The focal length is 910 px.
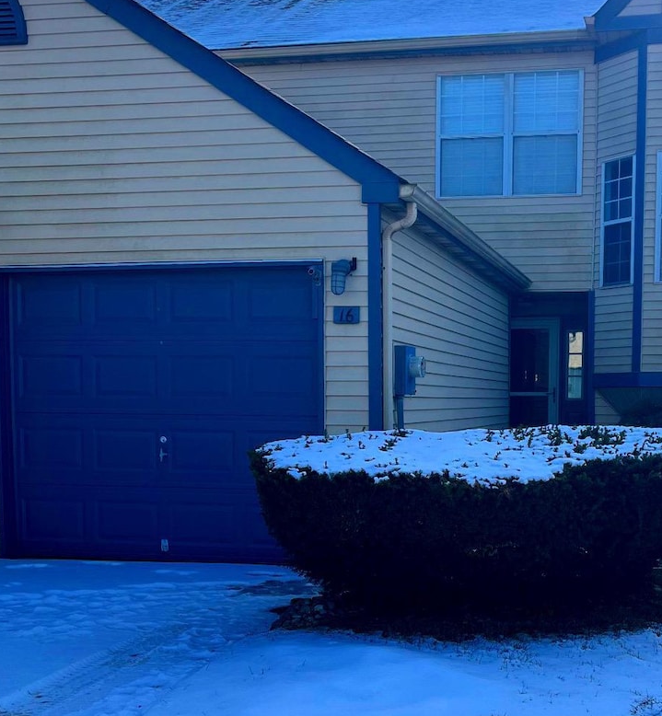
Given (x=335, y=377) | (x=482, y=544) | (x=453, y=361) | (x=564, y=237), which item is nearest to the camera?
(x=482, y=544)

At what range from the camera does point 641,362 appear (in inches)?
476

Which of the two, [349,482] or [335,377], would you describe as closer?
[349,482]

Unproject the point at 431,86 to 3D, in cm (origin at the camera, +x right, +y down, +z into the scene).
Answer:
(148, -402, 1333)

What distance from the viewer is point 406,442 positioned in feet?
20.0

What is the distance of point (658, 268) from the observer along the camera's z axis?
1214 cm

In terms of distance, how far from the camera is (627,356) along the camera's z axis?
40.3 ft

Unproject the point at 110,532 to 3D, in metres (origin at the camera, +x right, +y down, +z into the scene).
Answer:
(-1.97, 1.55, 8.37)

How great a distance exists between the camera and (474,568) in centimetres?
553

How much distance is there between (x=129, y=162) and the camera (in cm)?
810

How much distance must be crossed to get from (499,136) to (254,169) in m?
6.41

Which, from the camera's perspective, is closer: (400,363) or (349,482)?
(349,482)

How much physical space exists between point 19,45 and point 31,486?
3980 millimetres

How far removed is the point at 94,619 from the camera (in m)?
6.29

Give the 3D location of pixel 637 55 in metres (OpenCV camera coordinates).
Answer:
(4.16, -4.11, 12.05)

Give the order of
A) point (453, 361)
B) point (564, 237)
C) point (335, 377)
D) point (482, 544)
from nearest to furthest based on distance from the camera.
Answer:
1. point (482, 544)
2. point (335, 377)
3. point (453, 361)
4. point (564, 237)

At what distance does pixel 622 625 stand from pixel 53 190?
593 cm

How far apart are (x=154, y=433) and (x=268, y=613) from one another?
2433 mm

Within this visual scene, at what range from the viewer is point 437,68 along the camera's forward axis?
522 inches

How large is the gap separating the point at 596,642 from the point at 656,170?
838cm

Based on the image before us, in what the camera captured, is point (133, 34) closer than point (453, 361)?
Yes

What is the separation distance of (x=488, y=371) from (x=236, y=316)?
5.72m

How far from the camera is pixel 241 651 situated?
5377 millimetres
